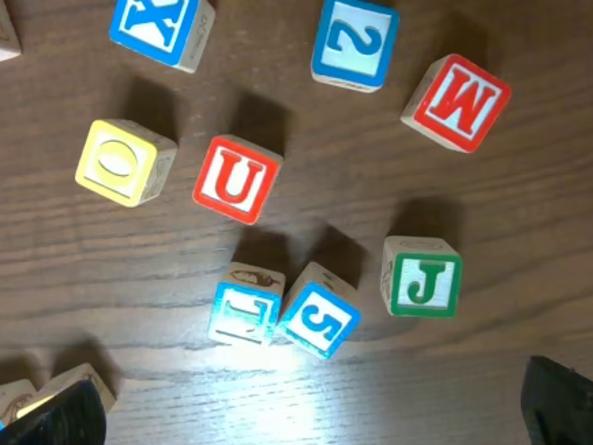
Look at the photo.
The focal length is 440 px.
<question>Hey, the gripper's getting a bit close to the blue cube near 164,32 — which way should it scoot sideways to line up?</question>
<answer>left</answer>
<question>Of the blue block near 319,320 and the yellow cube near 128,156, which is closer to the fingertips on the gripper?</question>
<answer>the blue block</answer>
